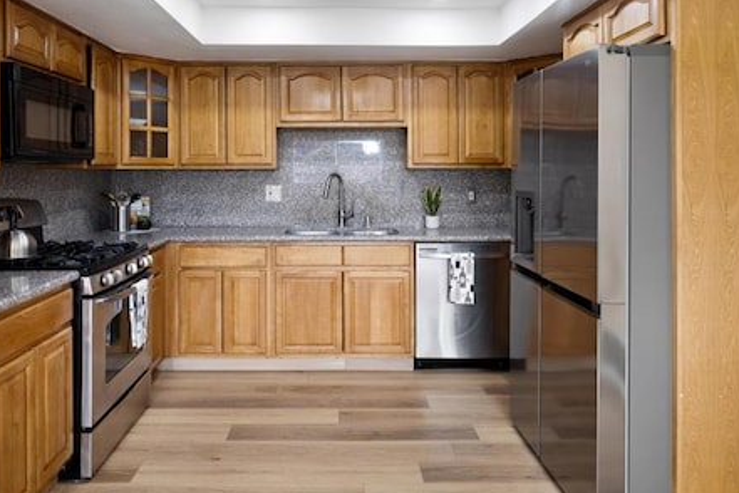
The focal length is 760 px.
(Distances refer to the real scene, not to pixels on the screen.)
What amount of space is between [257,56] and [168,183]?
1.28 metres

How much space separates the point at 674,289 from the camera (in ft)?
8.70

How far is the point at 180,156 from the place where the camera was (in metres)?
5.26

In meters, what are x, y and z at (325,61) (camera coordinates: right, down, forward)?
(-0.30, -1.28, 5.18)

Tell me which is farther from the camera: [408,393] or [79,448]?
[408,393]

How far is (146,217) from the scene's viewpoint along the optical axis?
5.40 meters

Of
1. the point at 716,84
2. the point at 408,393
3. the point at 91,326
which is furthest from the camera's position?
the point at 408,393

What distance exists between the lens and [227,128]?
208 inches

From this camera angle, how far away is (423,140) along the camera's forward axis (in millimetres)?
5293

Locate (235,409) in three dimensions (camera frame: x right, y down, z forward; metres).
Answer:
(-0.75, 0.91, 4.22)

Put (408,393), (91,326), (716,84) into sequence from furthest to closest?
(408,393) → (91,326) → (716,84)

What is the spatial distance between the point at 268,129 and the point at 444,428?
2.48 meters

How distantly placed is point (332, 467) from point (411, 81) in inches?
113

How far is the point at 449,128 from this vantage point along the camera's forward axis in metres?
5.30

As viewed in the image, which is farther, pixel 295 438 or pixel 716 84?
pixel 295 438

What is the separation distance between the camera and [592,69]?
8.68 feet

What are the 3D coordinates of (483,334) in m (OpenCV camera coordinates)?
(0.75, 0.58, 5.03)

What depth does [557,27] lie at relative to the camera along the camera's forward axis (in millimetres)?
4069

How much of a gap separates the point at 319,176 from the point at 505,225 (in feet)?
4.75

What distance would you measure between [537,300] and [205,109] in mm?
2918

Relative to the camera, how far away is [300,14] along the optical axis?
4.58 meters

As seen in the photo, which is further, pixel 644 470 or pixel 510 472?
pixel 510 472

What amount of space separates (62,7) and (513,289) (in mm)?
2577
